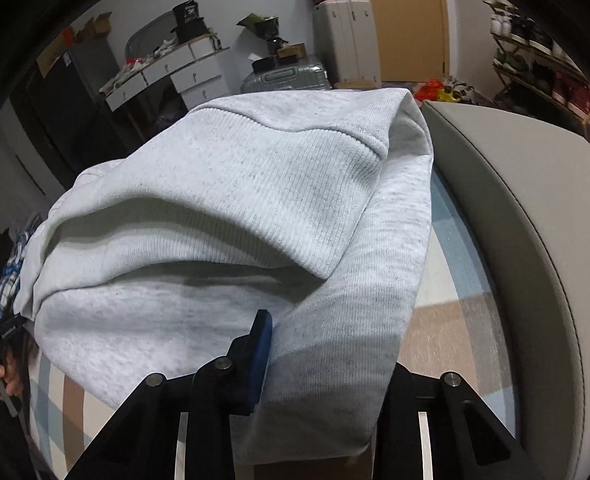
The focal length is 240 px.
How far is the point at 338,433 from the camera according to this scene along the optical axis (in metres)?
0.06

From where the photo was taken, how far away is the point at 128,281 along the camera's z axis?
5.40 inches

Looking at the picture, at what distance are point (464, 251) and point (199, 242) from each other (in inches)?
6.42

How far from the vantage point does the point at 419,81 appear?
1.44 m

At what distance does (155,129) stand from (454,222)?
6.679 feet

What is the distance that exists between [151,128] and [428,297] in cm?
213.4

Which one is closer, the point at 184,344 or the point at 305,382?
the point at 305,382

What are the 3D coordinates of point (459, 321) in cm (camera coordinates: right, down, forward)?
(9.5, 4.5, 10.6)

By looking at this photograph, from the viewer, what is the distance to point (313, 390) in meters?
0.07

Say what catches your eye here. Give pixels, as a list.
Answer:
- grey headboard (527, 220)

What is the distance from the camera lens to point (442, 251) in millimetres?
135

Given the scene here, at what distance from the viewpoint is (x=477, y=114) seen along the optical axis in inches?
5.99

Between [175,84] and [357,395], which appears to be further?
[175,84]

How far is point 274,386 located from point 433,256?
123 millimetres

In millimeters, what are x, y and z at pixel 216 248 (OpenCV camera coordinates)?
(-37, 4, 107)

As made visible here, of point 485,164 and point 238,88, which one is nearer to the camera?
point 485,164

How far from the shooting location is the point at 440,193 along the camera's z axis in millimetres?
165

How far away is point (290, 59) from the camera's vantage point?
116.8 cm
